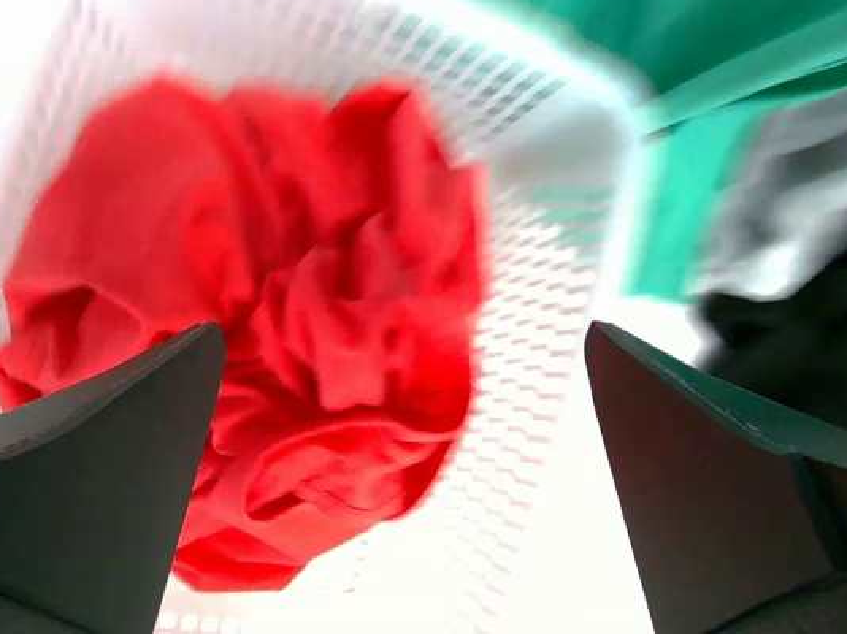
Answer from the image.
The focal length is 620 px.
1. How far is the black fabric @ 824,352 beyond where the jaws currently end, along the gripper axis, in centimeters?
13.2 cm
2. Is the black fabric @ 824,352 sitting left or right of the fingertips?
Right
